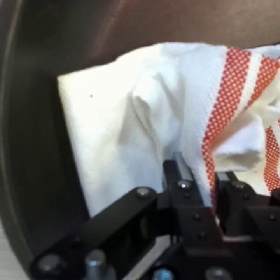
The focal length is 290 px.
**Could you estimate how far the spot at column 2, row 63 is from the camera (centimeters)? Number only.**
13.7

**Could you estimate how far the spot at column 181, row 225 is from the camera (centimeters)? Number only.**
9.5

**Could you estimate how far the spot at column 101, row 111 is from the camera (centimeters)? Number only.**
16.2

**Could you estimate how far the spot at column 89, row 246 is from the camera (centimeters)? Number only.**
8.9

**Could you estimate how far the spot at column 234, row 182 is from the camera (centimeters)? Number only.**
13.2

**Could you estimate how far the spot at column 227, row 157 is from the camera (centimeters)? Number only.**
14.5

